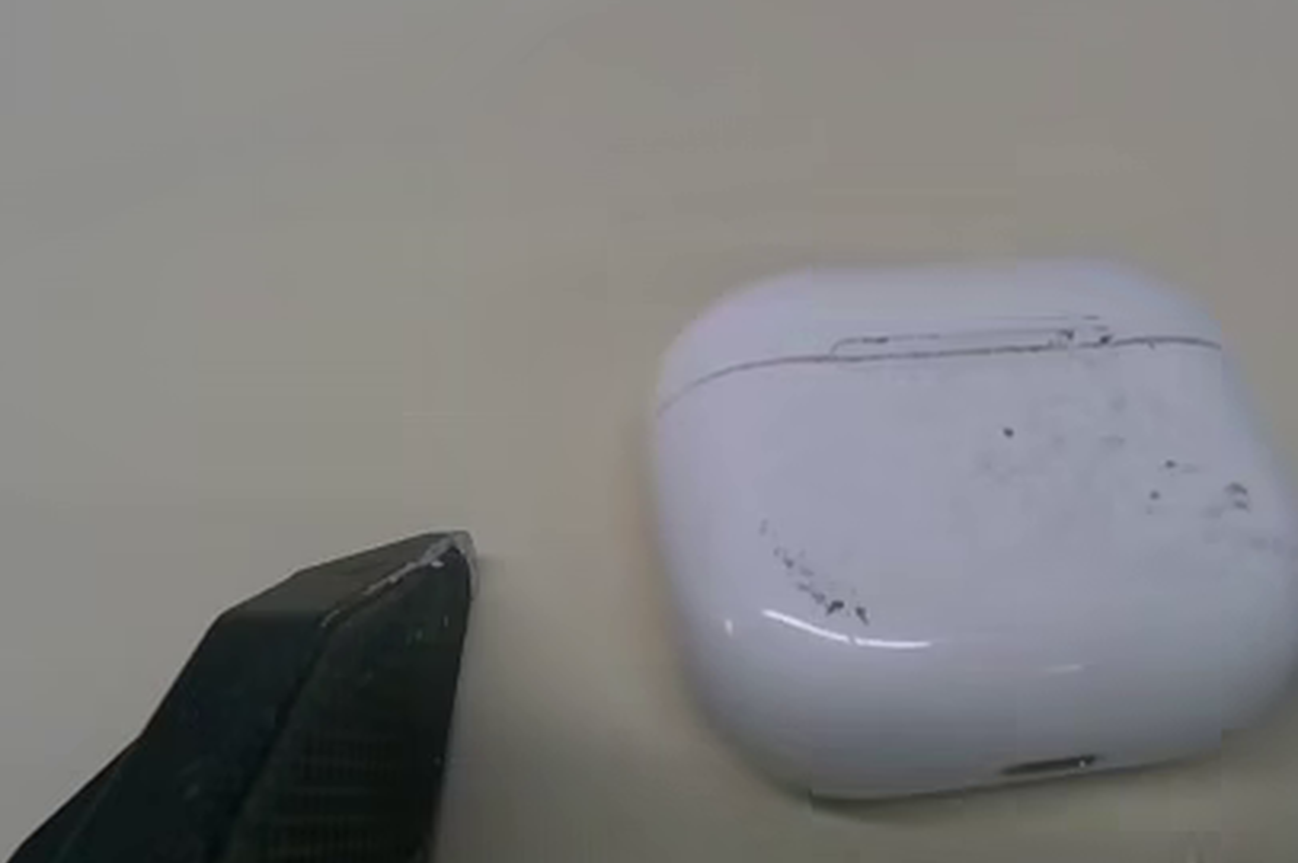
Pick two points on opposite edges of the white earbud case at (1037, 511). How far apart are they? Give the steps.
Actual span: about 4.8 cm
Opposite edges: (665, 562), (1286, 477)
Span in pixels = sqrt((1286 - 665)^2 + (562 - 477)^2) = 627 px
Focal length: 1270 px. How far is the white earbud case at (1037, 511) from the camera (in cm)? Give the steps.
Depth = focal length * actual span / span in pixels = 1270 * 4.8 / 627 = 9.7 cm
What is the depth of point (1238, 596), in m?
0.091
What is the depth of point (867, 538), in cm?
8.9
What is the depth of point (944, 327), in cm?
10.1
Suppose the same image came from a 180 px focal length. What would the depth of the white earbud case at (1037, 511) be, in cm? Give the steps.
Depth = focal length * actual span / span in pixels = 180 * 4.8 / 627 = 1.4 cm
